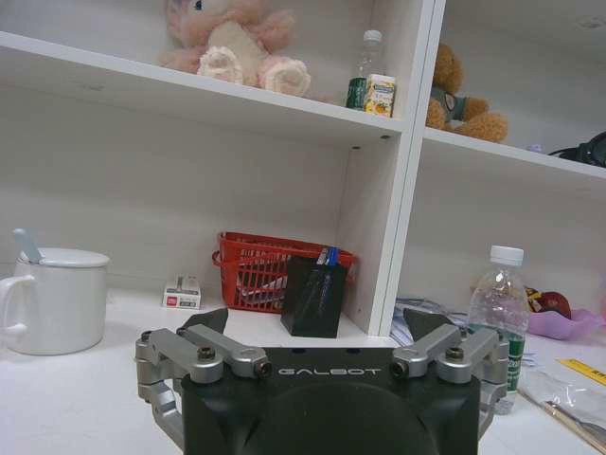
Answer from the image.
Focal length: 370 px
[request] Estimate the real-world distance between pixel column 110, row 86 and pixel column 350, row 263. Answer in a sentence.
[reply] The real-world distance between pixel column 110, row 86 and pixel column 350, row 263 is approximately 0.484 m.
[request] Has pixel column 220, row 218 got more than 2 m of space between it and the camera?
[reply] No
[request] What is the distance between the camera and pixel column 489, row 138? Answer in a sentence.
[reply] In camera coordinates, pixel column 489, row 138 has a depth of 0.656 m.
